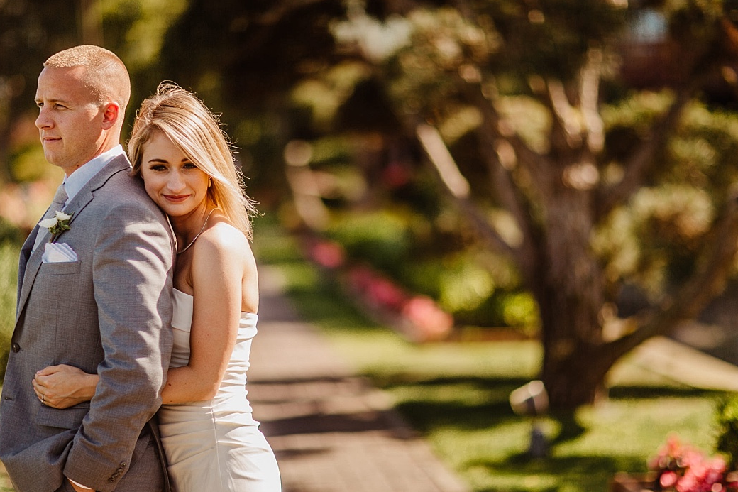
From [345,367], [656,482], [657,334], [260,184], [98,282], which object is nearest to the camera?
[98,282]

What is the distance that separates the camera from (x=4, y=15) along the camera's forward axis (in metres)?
18.1

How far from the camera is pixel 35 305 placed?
8.53 feet

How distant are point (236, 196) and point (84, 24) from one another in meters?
13.9

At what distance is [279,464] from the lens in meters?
6.98

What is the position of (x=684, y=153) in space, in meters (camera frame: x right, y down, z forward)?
(3.61, -1.06, 9.79)

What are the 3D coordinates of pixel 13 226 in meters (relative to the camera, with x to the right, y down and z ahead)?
(-3.38, -0.18, 7.95)

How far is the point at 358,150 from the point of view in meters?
28.6

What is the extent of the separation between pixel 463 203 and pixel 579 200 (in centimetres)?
123

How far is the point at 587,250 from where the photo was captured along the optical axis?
8835mm

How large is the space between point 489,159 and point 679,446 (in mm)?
4328

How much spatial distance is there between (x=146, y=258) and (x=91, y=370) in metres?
0.41

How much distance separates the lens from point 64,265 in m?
2.56

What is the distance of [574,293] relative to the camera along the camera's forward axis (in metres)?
8.76

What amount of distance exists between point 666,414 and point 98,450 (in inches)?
292

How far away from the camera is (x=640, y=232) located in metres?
10.6

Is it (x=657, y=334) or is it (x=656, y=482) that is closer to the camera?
(x=656, y=482)

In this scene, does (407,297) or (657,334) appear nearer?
(657,334)

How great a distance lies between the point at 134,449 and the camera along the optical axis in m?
2.59

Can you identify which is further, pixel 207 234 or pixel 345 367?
pixel 345 367

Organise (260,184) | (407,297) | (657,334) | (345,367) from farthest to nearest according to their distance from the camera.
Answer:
(260,184) → (407,297) → (345,367) → (657,334)

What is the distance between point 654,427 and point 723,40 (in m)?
3.63

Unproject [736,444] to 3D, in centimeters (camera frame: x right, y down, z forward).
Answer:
(221, 120, 513)
